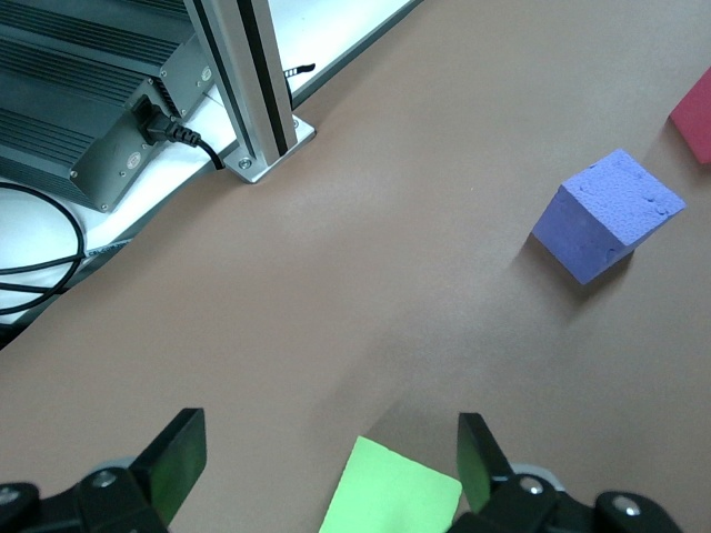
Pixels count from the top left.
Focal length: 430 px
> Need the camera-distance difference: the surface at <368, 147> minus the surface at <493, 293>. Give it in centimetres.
6.6
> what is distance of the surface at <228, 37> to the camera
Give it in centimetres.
27.0
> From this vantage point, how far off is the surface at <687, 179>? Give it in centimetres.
37.2
